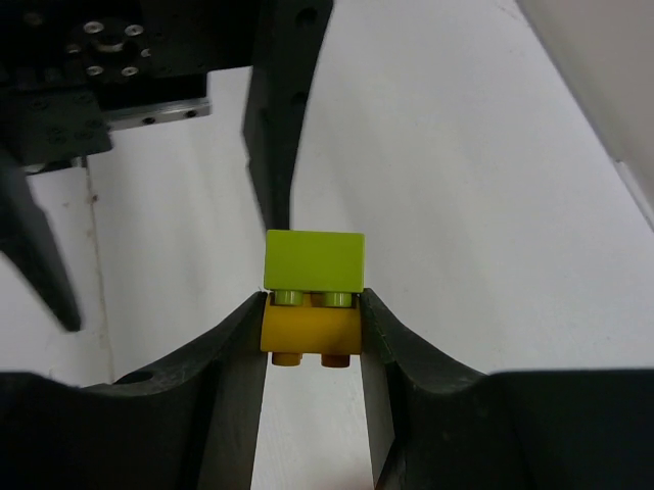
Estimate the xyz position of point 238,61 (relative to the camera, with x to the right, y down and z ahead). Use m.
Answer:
(-0.038, -0.077, 0.167)

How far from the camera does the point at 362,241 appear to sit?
13.3 centimetres

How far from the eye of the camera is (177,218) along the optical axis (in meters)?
0.47

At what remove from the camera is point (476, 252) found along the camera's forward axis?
50.0 cm

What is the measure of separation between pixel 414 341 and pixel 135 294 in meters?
0.41

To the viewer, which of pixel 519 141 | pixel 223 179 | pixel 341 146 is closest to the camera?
pixel 223 179

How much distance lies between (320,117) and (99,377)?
15.79 inches

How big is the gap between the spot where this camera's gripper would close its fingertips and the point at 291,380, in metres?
0.30

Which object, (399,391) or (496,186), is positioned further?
(496,186)

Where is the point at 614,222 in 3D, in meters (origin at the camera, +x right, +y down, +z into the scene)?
(0.388, -0.035, 0.542)

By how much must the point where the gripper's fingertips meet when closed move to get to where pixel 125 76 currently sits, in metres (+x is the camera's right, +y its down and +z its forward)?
(-0.079, -0.091, 0.017)

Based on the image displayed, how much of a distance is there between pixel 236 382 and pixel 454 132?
0.54 metres

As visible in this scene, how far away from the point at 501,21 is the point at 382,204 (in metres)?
0.41

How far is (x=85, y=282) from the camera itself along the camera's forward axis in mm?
430

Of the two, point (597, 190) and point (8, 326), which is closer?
point (8, 326)

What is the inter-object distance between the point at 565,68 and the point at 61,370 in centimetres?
79.2

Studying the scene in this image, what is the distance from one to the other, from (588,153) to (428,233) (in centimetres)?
28.8

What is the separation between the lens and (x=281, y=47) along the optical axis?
14.1 centimetres

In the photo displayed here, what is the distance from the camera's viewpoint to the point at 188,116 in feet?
0.66

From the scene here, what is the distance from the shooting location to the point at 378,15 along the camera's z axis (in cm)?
62.5

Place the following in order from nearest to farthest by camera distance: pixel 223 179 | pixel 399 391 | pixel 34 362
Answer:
pixel 399 391, pixel 34 362, pixel 223 179

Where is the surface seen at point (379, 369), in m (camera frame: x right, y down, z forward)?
(0.011, 0.026, 0.086)

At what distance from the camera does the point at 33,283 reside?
0.15 metres

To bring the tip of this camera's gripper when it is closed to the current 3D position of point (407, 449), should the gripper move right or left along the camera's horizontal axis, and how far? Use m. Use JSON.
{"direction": "right", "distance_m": 0.016}

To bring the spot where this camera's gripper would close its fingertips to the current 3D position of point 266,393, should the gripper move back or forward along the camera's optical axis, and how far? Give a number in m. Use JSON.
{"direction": "forward", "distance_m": 0.264}

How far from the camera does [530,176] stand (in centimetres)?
55.2

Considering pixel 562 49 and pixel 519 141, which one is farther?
pixel 562 49
